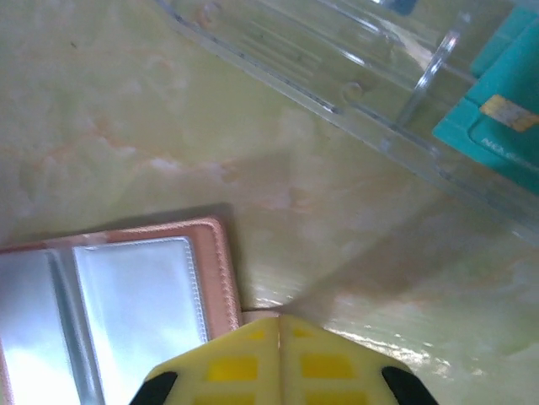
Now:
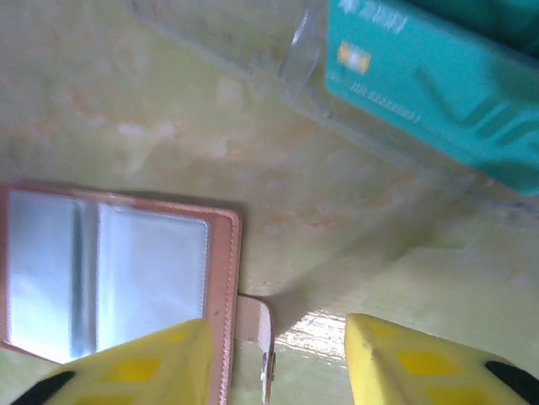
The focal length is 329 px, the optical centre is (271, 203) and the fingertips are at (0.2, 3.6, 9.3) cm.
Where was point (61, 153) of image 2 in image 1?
[82, 186]
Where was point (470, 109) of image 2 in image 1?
out of view
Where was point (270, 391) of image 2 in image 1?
out of view
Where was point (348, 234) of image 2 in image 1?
[448, 316]
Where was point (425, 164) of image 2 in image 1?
out of view
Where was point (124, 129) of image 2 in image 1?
[159, 164]
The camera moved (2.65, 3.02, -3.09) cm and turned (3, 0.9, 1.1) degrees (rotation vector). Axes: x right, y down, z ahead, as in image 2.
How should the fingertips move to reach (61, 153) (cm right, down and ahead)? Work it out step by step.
Same point in image 1: (82, 186)
Lens distortion: small
Corrected for the turn = (82, 186) rotated by (-3, -0.9, -1.1) degrees = (75, 207)
Parallax in y = 207 − 153 = 54 px
Pixels from centre = 207 − 203 = 4 px
Depth = (focal length × move down − pixels from centre × move ahead) ÷ parallax = (329 × 3.02 − 4 × (-3.09)) ÷ 54 = (993.58 − (-12.36)) ÷ 54 = 1005.94 ÷ 54 = 18.6 cm
Right of the camera ≈ -12.0 cm
Down from the camera ≈ -2.9 cm
Offset = (right, down, depth) − fingertips = (-12.0, -2.9, 18.6) − (0.2, 3.6, 9.3) = (-12.2, -6.5, 9.3) cm
Between the fingers? no
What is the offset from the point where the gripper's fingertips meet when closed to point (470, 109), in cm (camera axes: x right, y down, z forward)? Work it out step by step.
Same point in image 1: out of view, so can't triangulate
Estimated depth ≈ 9.5 cm
Right of the camera = (x − centre x) × depth ÷ focal length = (470 − 271) × 9.5 ÷ 329 = 5.7 cm
Down from the camera = (y − centre y) × depth ÷ focal length = (109 − 203) × 9.5 ÷ 329 = -2.7 cm
Offset = (right, down, depth) − fingertips = (5.7, -2.7, 9.5) − (0.2, 3.6, 9.3) = (5.5, -6.3, 0.2) cm
Between the fingers? no
